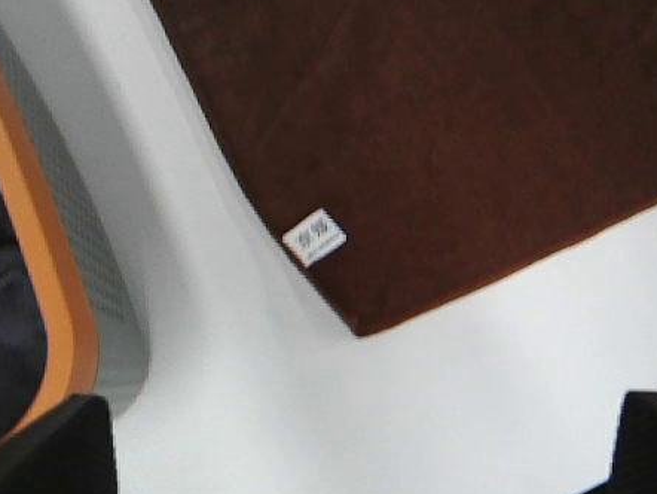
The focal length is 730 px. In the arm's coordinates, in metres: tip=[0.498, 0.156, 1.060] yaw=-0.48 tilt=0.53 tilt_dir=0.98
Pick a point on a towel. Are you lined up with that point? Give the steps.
Towel: pixel (458, 92)
Spot straight below the gripper: (317, 392)
Gap right in the image ≈ 0.090 m
Gap up in the image ≈ 0.197 m
Image right, in the arm's axes = (cos(yaw), sin(yaw)) = (cos(-0.48), sin(-0.48)) = (0.887, -0.462)
Image up, in the arm's axes = (-sin(yaw), cos(yaw)) = (0.462, 0.887)
Move = gap right * image right + gap up * image up = 0.090 * (0.887, -0.462) + 0.197 * (0.462, 0.887) = (0.171, 0.133) m
New position = tip + move = (0.498, 0.156) + (0.171, 0.133) = (0.669, 0.289) m
Distance to move = sqrt(0.171^2 + 0.133^2) = 0.217 m
Lined up (within 0.02 m)? 0.217 >= 0.02, so no
